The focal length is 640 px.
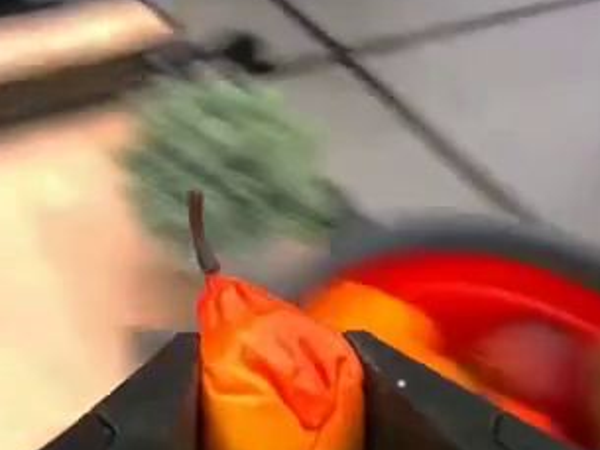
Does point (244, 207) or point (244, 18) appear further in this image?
point (244, 18)

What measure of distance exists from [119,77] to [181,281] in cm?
26.4

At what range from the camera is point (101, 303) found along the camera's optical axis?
46.3cm

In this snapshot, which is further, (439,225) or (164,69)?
(164,69)

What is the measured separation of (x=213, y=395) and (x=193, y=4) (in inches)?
102.82

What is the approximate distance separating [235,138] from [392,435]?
13.34 inches

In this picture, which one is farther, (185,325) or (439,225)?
(185,325)

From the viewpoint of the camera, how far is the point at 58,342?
0.433 m

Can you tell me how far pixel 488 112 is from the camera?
7.347ft

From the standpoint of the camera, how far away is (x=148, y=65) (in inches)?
25.97

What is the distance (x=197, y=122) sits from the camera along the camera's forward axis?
1.347ft

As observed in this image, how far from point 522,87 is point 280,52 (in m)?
0.863

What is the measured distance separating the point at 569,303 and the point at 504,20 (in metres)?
2.699

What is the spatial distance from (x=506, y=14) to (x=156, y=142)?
2642 millimetres

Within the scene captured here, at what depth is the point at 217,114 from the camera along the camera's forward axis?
415 mm

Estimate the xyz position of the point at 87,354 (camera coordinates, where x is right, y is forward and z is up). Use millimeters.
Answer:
(-151, 431, -92)

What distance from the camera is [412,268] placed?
0.856 ft

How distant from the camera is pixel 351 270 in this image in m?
0.244

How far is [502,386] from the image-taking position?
239 mm

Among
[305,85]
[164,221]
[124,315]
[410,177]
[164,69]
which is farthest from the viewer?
[305,85]

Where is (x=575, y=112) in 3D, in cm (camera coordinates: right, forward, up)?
(91.8, 231.7, 37.9)

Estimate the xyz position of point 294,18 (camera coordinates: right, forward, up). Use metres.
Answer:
(-0.035, 2.523, 0.806)

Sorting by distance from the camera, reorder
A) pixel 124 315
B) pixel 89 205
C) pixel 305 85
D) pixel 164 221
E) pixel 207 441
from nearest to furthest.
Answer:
pixel 207 441 < pixel 164 221 < pixel 124 315 < pixel 89 205 < pixel 305 85
